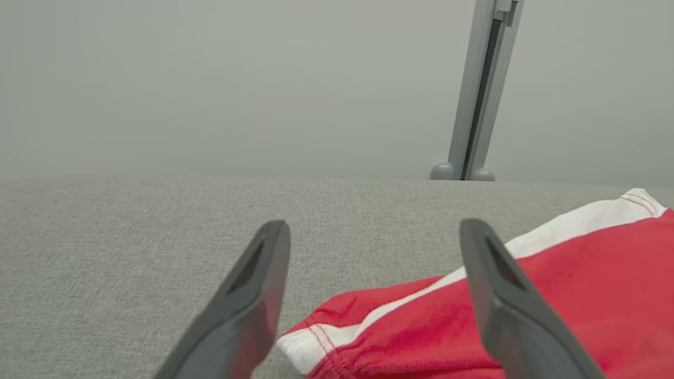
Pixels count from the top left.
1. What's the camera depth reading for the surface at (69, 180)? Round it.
Measured from the camera, the surface at (69, 180) is 41 centimetres away.
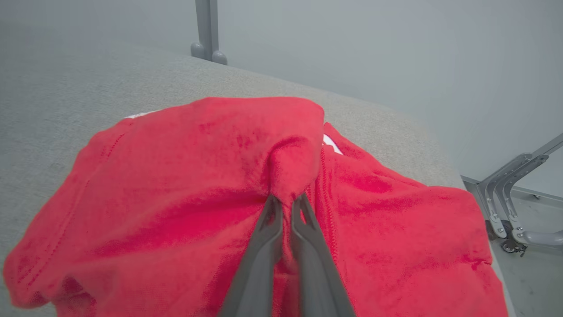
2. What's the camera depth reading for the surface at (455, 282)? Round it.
Measured from the camera, the surface at (455, 282) is 16 centimetres away.
